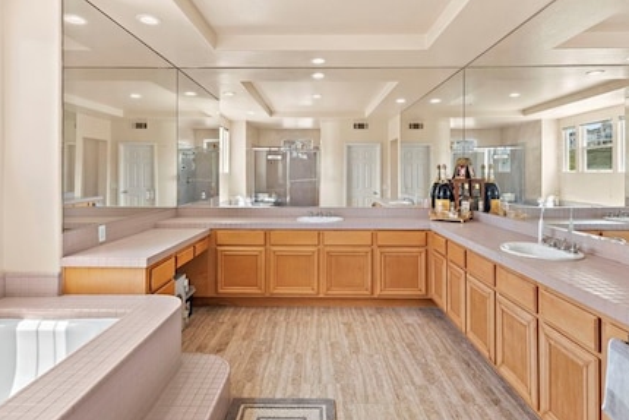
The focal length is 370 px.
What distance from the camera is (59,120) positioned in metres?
2.11

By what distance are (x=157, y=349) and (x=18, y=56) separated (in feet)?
6.11

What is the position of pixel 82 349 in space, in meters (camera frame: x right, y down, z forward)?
(-0.97, 0.57, 1.59)

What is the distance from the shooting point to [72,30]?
2176mm

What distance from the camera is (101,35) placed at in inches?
97.5

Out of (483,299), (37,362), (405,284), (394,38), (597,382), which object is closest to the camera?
(597,382)

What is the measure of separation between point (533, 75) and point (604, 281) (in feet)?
6.92

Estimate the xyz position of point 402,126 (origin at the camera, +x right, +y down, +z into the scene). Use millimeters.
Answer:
(1128, -1088, 4591)

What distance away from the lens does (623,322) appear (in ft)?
4.62

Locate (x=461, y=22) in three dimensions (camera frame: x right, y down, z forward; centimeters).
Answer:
(105, -135, 250)

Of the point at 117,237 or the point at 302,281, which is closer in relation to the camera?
the point at 117,237

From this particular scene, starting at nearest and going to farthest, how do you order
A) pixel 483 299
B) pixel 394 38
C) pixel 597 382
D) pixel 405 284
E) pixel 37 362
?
1. pixel 597 382
2. pixel 37 362
3. pixel 483 299
4. pixel 394 38
5. pixel 405 284

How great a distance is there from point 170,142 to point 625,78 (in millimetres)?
3622

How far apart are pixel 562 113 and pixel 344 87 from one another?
232 centimetres

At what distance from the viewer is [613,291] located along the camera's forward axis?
1563 mm

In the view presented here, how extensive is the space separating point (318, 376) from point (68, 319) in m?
1.51

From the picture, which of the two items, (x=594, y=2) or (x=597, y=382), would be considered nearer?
(x=597, y=382)

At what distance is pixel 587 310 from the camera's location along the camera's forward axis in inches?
62.6

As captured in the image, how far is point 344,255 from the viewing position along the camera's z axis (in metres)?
3.64

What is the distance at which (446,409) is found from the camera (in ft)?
7.27

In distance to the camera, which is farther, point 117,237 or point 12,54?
point 117,237

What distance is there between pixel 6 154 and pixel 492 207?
3721 mm

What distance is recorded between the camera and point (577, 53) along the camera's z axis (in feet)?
9.00
